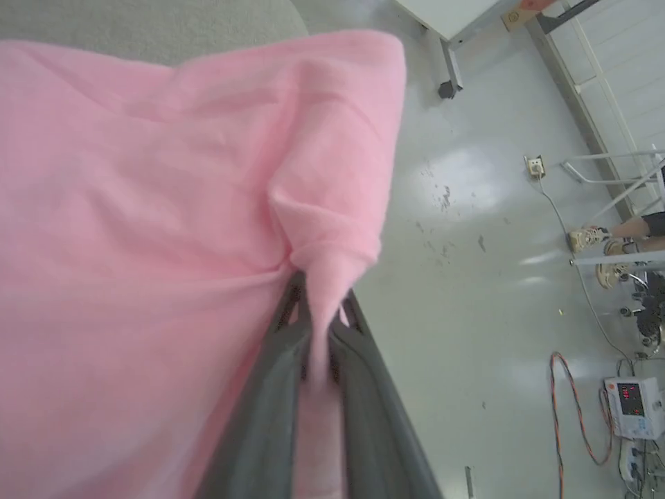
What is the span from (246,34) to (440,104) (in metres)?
1.32

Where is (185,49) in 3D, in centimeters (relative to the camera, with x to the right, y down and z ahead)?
(-8.9, -12.2, 19.9)

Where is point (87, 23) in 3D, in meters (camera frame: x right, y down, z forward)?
(-0.124, -0.115, 0.159)

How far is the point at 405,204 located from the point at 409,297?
0.30 meters

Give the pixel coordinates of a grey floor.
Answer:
(484,208)

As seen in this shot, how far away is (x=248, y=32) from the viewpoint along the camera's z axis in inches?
9.83

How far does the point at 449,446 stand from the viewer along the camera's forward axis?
94.2cm

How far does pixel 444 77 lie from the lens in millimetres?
1459

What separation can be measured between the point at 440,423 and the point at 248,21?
100.6 centimetres

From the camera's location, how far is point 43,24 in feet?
0.47

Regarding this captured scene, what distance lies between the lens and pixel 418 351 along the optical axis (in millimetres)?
952

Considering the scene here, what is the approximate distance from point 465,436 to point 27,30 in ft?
3.84

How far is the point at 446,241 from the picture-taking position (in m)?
1.18

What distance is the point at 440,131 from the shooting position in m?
1.35

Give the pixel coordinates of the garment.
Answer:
[70, 263]

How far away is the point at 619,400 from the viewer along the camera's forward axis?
1.68 meters
